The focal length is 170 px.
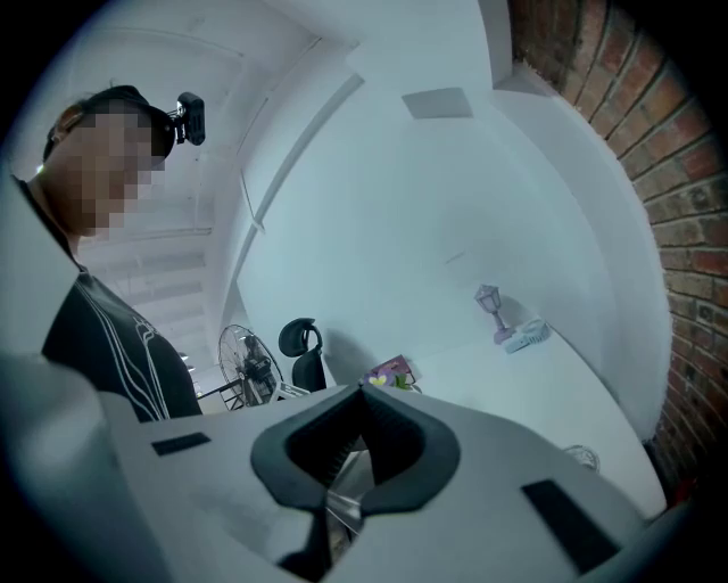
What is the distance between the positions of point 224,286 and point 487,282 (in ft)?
8.882

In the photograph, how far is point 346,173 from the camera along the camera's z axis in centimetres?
71.1

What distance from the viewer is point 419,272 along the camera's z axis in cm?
62.0

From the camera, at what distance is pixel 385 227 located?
2.170ft

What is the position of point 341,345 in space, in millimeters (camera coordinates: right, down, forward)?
(-128, 289, 917)

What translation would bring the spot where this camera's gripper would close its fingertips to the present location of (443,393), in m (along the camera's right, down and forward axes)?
(0.206, 0.204, 0.275)

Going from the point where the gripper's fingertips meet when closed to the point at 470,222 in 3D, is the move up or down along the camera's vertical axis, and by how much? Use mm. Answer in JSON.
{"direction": "up", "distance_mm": 283}

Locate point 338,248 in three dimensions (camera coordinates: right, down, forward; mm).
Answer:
(-129, -214, 811)

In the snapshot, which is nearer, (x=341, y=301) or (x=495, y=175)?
(x=495, y=175)

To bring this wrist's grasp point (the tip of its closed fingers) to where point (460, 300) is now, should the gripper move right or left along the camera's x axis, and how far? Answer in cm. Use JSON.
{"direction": "right", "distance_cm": 33.8}

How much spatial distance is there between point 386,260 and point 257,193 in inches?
47.39

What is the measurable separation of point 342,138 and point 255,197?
0.888 m

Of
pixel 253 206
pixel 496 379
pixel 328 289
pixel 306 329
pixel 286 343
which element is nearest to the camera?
pixel 496 379

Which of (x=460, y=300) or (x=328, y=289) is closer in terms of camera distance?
(x=460, y=300)

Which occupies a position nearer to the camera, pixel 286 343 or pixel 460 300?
pixel 460 300

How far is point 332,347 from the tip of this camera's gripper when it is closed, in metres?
0.914

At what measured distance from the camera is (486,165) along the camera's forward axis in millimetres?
410

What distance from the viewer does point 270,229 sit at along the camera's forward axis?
3.744 ft

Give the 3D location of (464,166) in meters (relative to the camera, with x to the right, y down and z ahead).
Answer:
(0.333, -0.423, 0.452)

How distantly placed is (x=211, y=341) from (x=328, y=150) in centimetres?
504.9

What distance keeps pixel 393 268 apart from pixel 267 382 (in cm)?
129.1

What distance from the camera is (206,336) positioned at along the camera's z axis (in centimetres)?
362.3

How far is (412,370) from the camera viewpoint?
606mm

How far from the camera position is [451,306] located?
57.6 centimetres

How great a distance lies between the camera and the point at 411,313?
0.667 m

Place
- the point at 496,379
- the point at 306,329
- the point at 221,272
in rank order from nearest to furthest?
the point at 496,379, the point at 306,329, the point at 221,272

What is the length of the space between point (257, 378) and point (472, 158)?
71.13 inches
